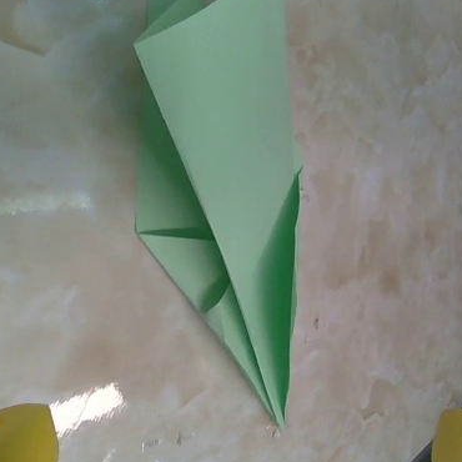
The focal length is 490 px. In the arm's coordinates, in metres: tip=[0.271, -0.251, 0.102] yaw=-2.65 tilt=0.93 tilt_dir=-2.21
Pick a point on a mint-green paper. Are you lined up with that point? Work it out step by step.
Mint-green paper: at (237, 237)
Spot straight below the gripper: (23, 343)
Error right in the picture ≈ 0.075 m
Error up in the picture ≈ 0.029 m
Picture right, in the arm's axes = (cos(yaw), sin(yaw)) = (cos(-2.65), sin(-2.65)) = (-0.882, -0.472)
Picture up, in the arm's axes = (-sin(yaw), cos(yaw)) = (0.472, -0.882)
Move = error right * picture right + error up * picture up = 0.075 * (-0.882, -0.472) + 0.029 * (0.472, -0.882) = (-0.052, -0.061) m
Target = tip + move = (0.271, -0.251) + (-0.052, -0.061) = (0.219, -0.312) m
Distance to move = sqrt((-0.052)^2 + (-0.061)^2) = 0.080 m
Lined up (within 0.02 m)? 0.080 >= 0.02, so no
